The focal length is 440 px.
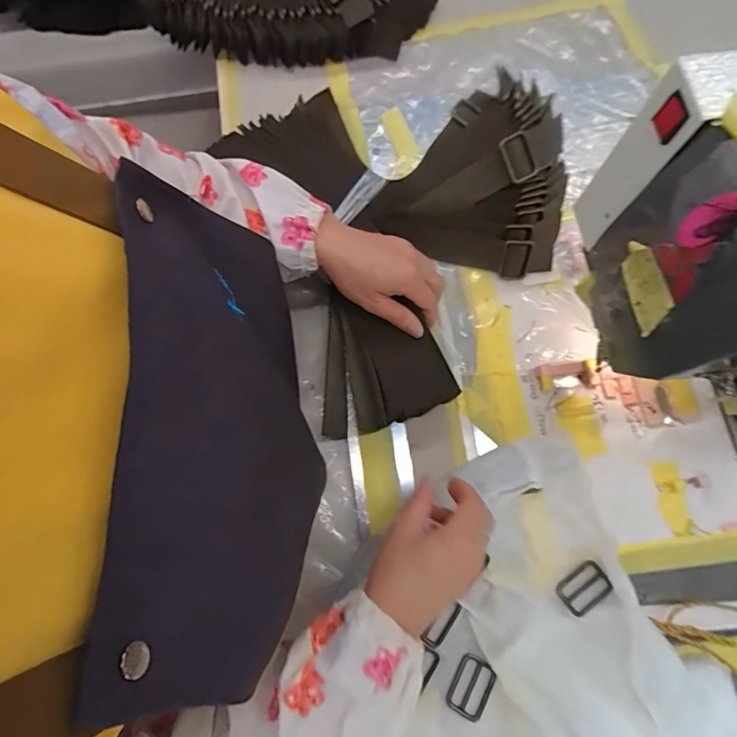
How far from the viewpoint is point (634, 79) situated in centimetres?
52.2

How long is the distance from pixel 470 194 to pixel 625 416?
0.854ft

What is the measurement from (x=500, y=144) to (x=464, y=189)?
0.06 meters

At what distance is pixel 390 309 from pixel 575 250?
0.23m

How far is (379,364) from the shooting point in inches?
16.31

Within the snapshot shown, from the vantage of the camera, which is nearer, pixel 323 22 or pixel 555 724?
pixel 555 724

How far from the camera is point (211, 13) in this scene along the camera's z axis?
1.720ft

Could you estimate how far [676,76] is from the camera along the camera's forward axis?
228 millimetres

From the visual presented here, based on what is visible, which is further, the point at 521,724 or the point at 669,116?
the point at 521,724

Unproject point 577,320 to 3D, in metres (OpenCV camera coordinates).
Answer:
(0.213, -0.048, 0.451)

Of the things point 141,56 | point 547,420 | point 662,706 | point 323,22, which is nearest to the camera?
point 662,706

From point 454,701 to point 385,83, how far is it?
25.31 inches

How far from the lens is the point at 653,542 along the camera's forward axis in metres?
0.39

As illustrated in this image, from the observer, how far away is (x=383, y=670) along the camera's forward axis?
0.854 ft

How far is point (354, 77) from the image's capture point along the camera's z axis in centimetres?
53.9

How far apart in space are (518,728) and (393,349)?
0.32 metres

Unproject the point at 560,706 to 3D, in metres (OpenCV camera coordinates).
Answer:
(0.144, 0.253, 0.331)

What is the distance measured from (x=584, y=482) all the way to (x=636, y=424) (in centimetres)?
11.6

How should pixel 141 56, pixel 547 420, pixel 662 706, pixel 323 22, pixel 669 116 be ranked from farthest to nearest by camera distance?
1. pixel 141 56
2. pixel 323 22
3. pixel 547 420
4. pixel 662 706
5. pixel 669 116

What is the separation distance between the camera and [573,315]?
0.45m

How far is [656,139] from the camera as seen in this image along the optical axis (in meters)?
0.25

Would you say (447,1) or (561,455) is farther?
(447,1)

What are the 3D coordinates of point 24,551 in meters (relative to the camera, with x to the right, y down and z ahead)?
(-0.118, 0.063, 0.152)
